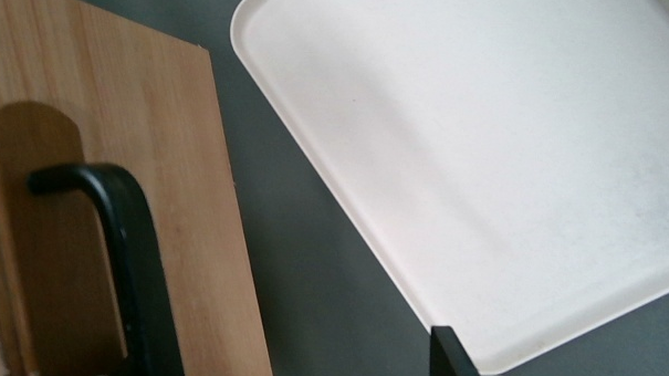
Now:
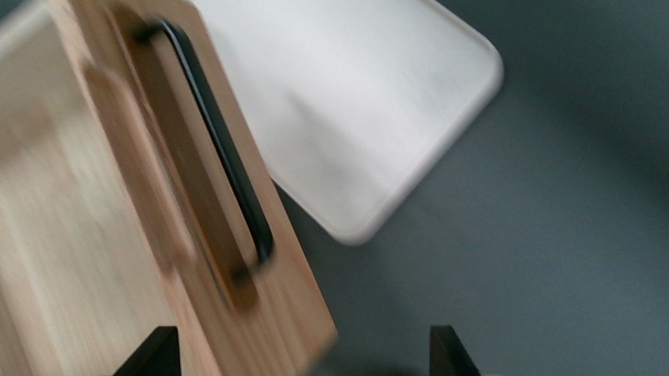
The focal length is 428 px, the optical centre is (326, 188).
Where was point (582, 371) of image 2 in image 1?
out of view
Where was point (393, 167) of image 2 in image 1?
[564, 290]
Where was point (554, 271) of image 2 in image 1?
out of view
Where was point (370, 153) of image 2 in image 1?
[535, 260]
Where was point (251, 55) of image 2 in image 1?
[384, 67]
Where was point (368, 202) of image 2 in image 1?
[509, 326]
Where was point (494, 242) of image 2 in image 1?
out of view
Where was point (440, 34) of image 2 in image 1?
out of view
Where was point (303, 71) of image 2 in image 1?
[461, 112]
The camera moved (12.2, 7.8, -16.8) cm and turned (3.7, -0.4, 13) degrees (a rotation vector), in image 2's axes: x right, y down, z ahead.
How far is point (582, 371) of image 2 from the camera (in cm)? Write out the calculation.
Match in image 1: out of view, so can't triangulate
Depth ~ 43.7 cm
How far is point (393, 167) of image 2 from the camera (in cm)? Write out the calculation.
Match in image 1: (564, 290)
Lens distortion: small
Corrected for the turn = (564, 290) rotated by (-3.7, 0.4, -13) degrees = (591, 262)
Disparity in x = 591 - 393 = 198 px
Pixels from centre = 591 - 326 = 265 px
Depth = (focal length * move right - pixels from centre * move ahead) / disparity = (428 * 12.2 - 265 * (-16.8)) / 198 = (5221.6 - (-4452)) / 198 = 9673.6 / 198 = 48.9 cm
